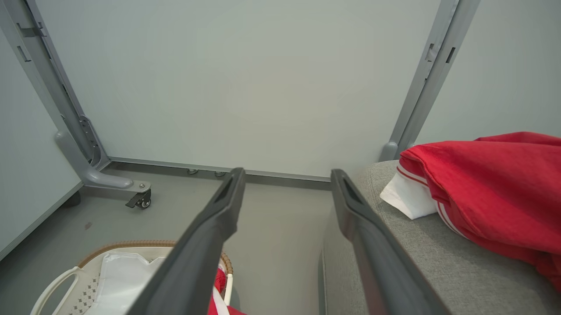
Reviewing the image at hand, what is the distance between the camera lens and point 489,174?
19.0cm

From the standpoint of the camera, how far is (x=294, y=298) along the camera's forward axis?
0.484 meters

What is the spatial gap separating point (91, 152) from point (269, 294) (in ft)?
2.414

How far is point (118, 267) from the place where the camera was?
415 mm

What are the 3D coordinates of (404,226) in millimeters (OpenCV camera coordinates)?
(151, 84, 260)

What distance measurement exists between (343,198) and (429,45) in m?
0.566

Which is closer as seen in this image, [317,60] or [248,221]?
[317,60]

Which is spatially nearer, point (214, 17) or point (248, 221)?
point (214, 17)

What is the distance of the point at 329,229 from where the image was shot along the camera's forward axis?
0.424 metres

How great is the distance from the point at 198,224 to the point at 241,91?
54.0 cm

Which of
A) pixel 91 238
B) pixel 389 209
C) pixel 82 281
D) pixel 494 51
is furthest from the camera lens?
pixel 91 238

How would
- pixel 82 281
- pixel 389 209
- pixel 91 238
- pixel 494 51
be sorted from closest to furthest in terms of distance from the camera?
pixel 389 209, pixel 82 281, pixel 494 51, pixel 91 238

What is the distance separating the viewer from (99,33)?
51.4 cm

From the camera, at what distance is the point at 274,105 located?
587 mm

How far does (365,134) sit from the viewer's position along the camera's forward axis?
61.6cm

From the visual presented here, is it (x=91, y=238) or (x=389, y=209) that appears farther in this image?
(x=91, y=238)

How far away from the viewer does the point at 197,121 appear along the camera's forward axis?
0.637 m

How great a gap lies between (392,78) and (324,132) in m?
0.215

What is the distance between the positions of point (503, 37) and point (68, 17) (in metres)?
1.019

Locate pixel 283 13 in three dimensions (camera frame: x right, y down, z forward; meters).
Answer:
(0.007, -0.316, 0.463)

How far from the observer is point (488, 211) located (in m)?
0.186

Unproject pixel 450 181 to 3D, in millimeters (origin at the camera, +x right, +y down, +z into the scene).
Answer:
(170, 24, 211)

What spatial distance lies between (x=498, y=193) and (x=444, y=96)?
45.1 cm
